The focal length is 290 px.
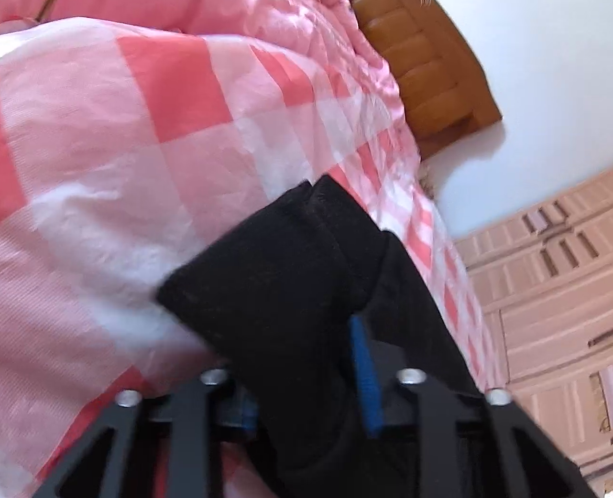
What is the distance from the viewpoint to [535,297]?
101.2 cm

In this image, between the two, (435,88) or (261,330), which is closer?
(261,330)

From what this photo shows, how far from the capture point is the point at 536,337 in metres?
0.863

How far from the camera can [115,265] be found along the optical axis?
0.240ft

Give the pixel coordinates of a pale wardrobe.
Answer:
[603, 317]

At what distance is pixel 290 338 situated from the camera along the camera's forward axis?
10.7 cm

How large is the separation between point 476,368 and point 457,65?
5.094 feet

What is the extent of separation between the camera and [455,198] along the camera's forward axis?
1727 millimetres

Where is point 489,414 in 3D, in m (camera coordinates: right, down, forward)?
(0.046, 0.042, 0.056)

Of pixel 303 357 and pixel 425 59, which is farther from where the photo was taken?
pixel 425 59

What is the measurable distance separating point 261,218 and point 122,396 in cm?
9.0

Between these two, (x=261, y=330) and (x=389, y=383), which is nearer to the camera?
(x=389, y=383)

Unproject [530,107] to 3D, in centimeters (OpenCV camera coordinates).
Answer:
(132.7, -85.0, 122.8)

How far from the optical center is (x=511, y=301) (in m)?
1.103

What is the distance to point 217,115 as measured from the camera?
12.5 centimetres

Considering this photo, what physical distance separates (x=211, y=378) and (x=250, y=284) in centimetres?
4.0

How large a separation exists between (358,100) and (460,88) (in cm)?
139.8

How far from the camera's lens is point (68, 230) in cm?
6.3
